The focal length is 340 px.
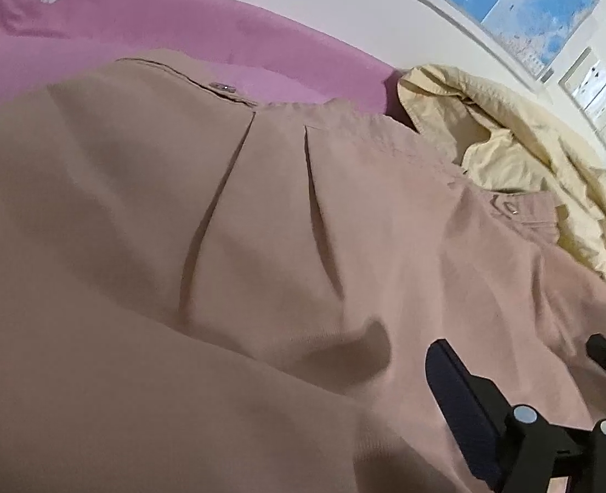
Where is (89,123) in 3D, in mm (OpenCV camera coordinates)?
(-78, -46, 100)

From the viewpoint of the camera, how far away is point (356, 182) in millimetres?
141

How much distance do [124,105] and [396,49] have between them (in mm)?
292

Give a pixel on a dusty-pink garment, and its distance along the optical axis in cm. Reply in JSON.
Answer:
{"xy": [331, 218], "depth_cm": 12.3}

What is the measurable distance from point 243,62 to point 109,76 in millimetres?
192

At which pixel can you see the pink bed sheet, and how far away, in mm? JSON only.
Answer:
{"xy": [138, 37], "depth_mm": 231}

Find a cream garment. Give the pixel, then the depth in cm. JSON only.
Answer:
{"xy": [522, 141], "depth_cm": 27.2}

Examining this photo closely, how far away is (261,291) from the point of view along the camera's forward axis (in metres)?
0.101

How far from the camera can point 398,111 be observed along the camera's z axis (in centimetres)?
32.8

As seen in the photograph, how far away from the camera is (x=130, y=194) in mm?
98

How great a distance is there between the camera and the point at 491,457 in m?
0.060

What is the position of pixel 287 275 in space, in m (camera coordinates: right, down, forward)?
(-0.005, 0.009, 0.105)

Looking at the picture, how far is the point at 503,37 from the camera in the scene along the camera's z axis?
0.906 feet

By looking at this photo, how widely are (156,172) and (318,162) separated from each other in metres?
0.065

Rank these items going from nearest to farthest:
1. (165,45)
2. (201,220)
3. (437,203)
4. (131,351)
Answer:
(131,351) → (201,220) → (437,203) → (165,45)

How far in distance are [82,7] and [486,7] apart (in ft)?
1.301

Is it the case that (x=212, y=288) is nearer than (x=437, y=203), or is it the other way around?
(x=212, y=288)

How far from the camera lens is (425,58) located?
0.305 meters

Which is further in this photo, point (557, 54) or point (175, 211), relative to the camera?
point (557, 54)

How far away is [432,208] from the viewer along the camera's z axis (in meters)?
0.171
